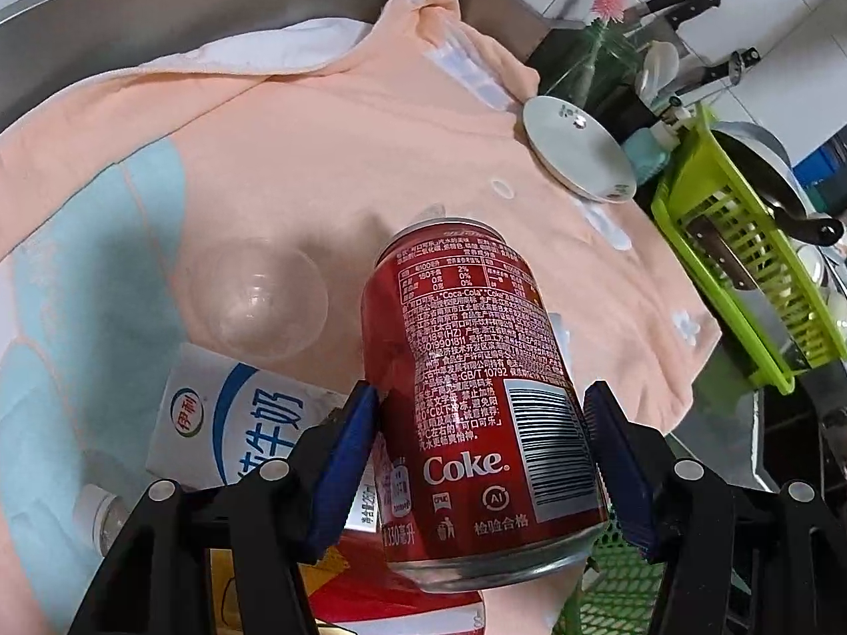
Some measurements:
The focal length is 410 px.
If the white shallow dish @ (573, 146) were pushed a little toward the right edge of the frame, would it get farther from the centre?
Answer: yes
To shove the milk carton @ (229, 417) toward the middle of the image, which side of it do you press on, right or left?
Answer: left
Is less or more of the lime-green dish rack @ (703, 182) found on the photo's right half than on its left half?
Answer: more
